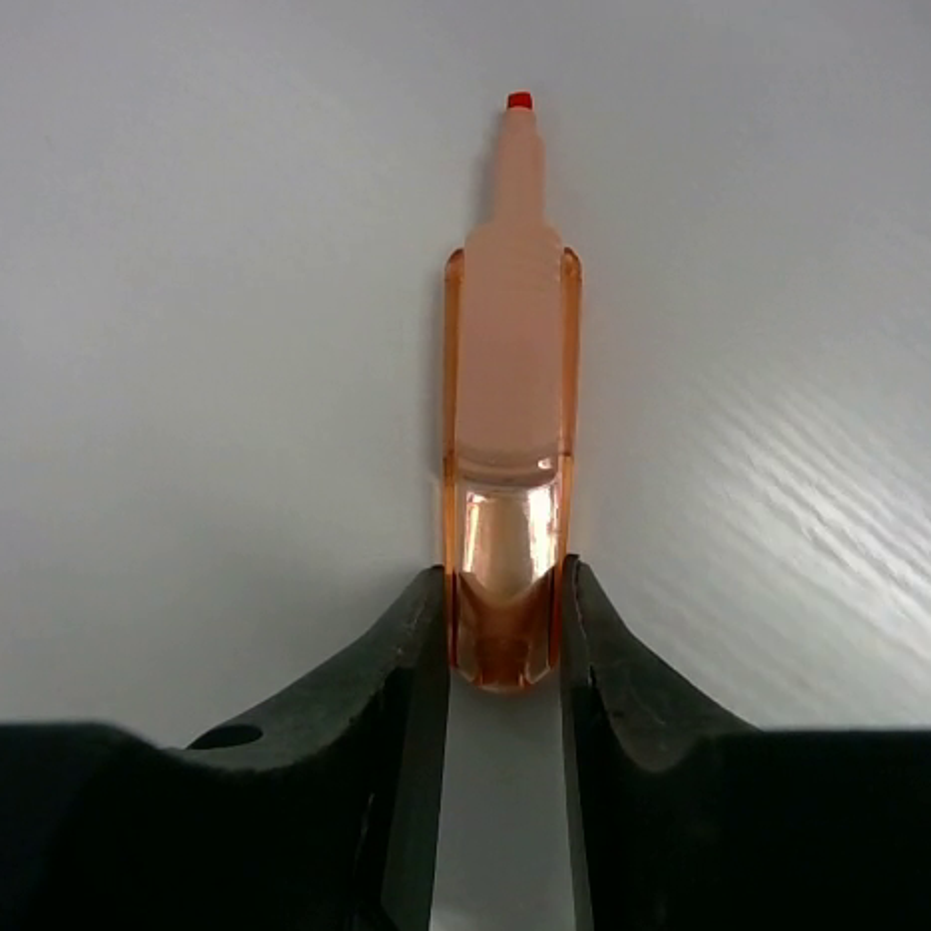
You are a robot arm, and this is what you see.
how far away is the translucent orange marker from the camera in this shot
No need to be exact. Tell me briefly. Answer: It's about 15 cm away.
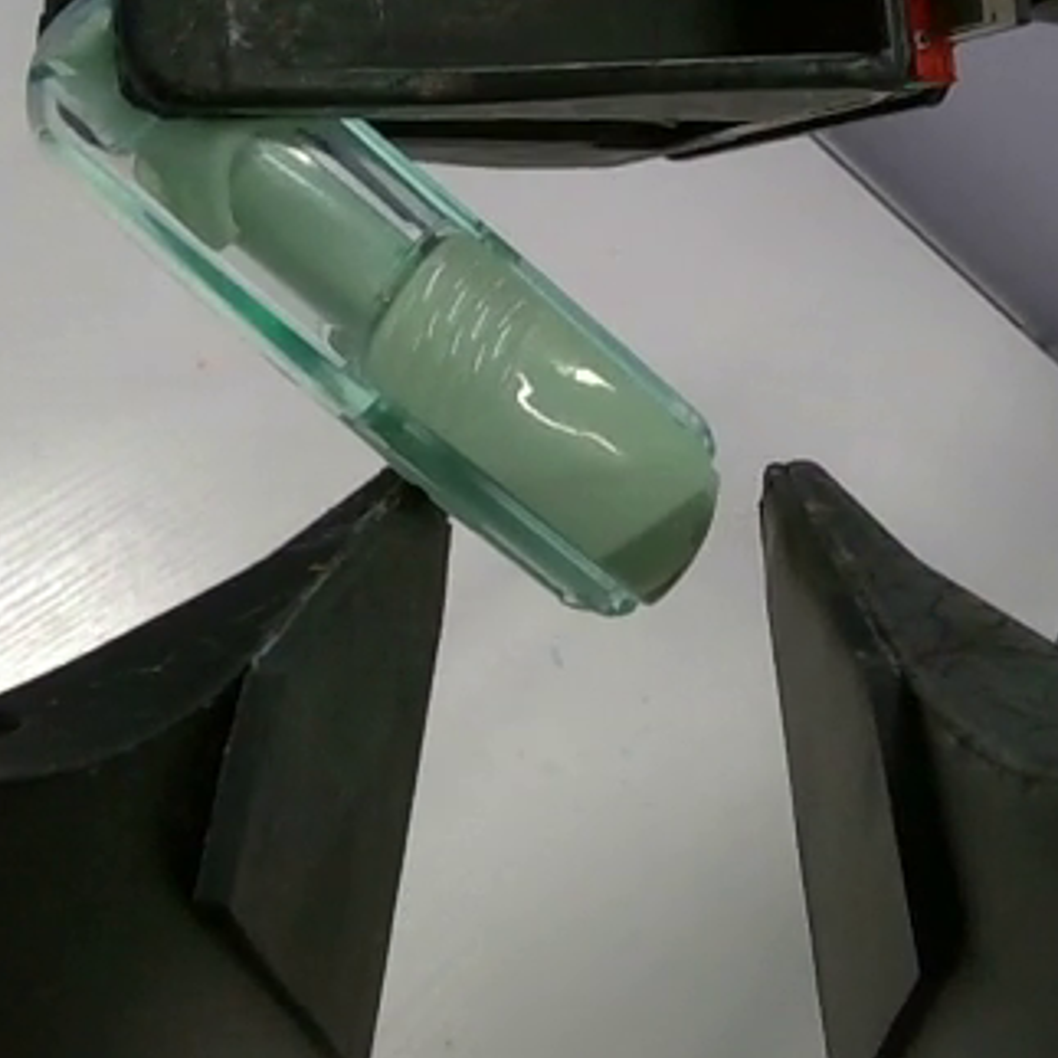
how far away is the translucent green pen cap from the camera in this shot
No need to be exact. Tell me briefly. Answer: It's about 12 cm away.
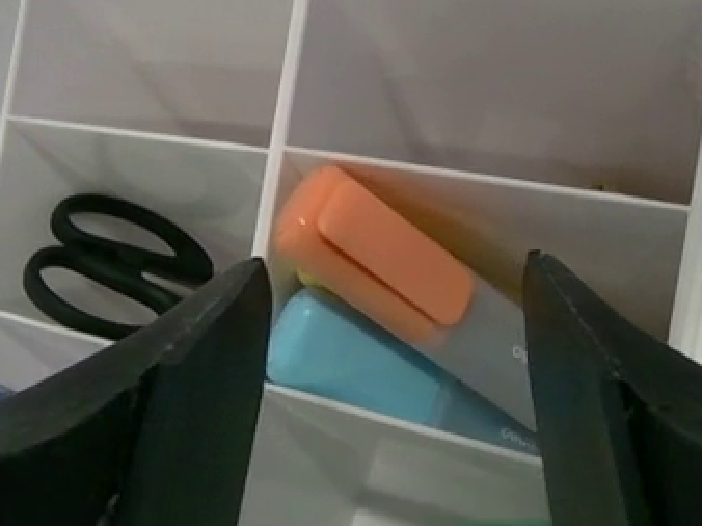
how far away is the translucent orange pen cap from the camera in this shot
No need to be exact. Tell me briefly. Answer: It's about 17 cm away.
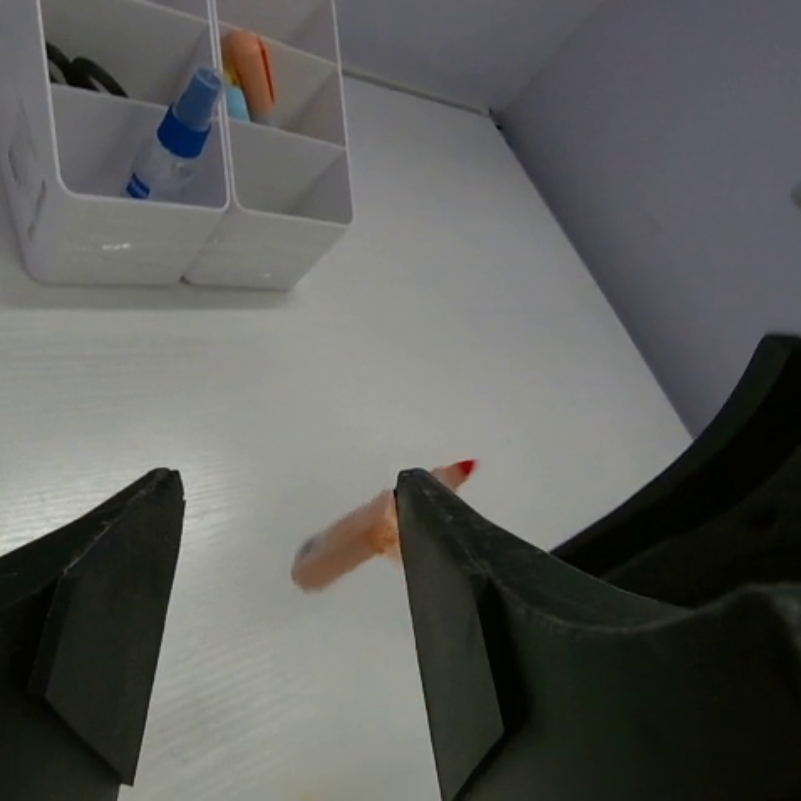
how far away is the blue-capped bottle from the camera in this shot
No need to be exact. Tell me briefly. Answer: It's about 32 cm away.
